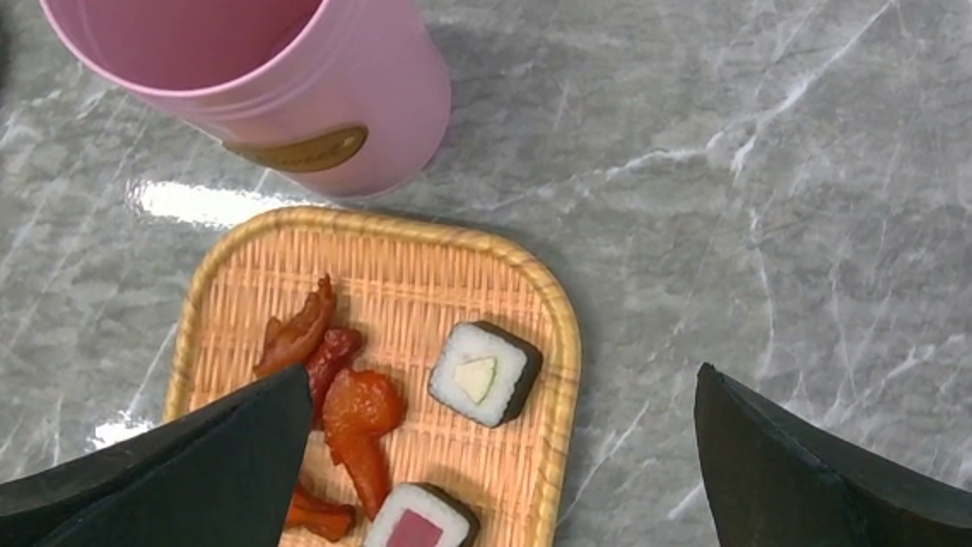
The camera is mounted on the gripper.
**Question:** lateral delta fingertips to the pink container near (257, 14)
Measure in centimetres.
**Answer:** Left: 12.4 centimetres

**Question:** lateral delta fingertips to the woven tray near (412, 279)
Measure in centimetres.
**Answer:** Left: 5.0 centimetres

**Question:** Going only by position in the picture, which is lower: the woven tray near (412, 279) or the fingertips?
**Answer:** The fingertips

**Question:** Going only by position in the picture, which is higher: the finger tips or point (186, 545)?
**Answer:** The finger tips

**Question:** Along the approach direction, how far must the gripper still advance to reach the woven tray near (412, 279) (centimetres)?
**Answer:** 14.0 centimetres

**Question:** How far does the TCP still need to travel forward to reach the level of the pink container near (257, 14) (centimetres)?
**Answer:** 22.9 centimetres

